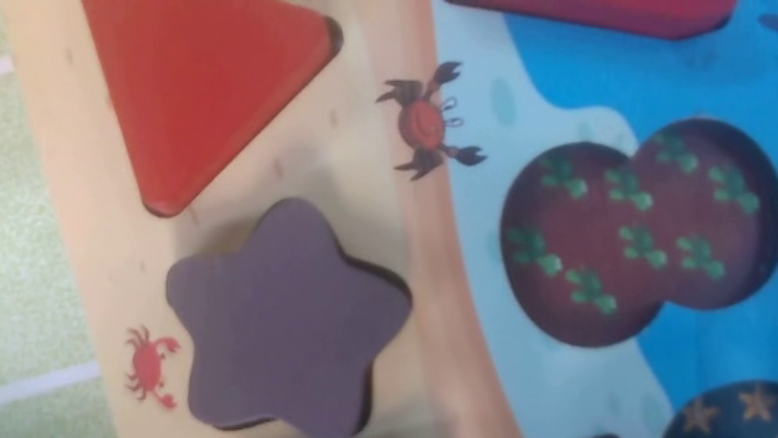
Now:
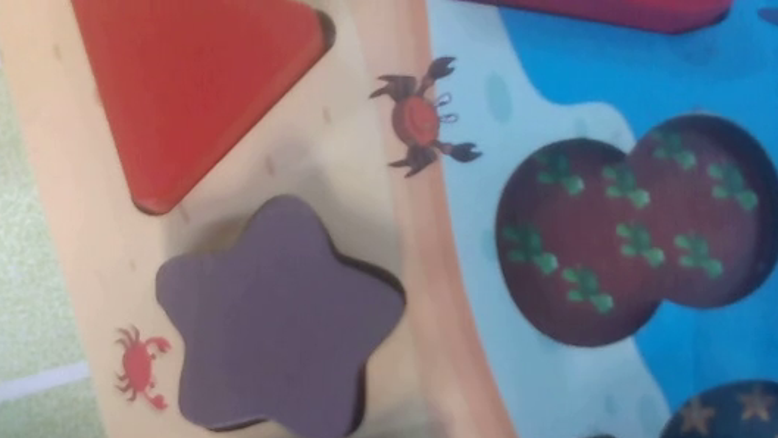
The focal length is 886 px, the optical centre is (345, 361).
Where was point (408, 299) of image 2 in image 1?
[414, 300]
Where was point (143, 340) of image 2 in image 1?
[153, 340]
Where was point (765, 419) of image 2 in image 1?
[767, 419]
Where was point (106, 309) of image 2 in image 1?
[116, 309]
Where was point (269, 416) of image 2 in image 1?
[277, 415]
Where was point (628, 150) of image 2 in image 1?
[631, 154]
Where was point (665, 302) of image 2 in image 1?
[668, 303]
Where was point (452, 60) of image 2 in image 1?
[457, 65]
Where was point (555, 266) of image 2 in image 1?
[559, 268]
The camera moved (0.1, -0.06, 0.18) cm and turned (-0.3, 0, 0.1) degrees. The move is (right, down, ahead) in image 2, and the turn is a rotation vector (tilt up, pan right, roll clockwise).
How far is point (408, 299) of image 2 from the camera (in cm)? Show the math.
In image 1: (414, 300)
Lens distortion: small
Corrected for the turn = (414, 300) rotated by (0.3, 0, -0.1) degrees = (414, 295)
Disparity in x = 414 - 408 = 6 px, too small to triangulate
Depth by eye: about 12.9 cm
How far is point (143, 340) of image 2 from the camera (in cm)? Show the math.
In image 1: (153, 340)
Lens distortion: small
Corrected for the turn = (153, 340) rotated by (0.3, 0, -0.1) degrees = (153, 336)
Disparity in x = 153 - 143 = 10 px
Pixels from centre = 153 - 345 = -192 px
Depth = (focal length * move right - pixels from centre * move ahead) / disparity = (886 * 0.1 - (-192) * 0.18) / 10 = (88.6 - (-34.56)) / 10 = 123.16 / 10 = 12.3 cm
